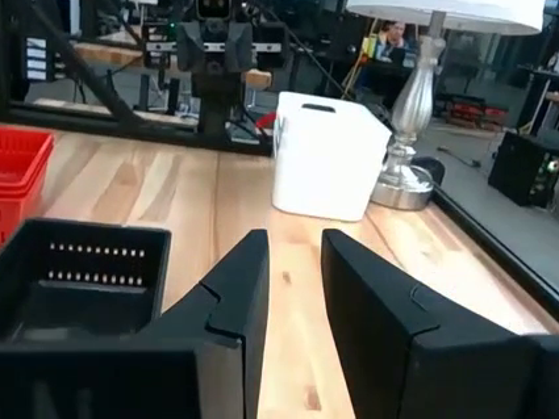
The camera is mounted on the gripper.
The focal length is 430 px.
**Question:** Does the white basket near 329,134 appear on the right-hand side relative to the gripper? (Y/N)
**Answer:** Y

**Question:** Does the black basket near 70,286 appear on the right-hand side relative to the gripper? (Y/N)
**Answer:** N

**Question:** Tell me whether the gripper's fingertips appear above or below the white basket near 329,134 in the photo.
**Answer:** The gripper's fingertips appear below the white basket near 329,134 in the photo.

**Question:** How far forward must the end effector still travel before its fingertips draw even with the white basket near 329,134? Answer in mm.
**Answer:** That'd be 400 millimeters.

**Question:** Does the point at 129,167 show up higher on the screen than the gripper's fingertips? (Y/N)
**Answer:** Y.

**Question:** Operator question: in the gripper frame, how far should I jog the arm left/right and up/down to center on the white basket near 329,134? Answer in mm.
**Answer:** It's 65 millimeters to the right and 70 millimeters down in the gripper's frame.

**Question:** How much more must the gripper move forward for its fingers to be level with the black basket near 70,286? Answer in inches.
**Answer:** The black basket near 70,286: 7.3 inches.

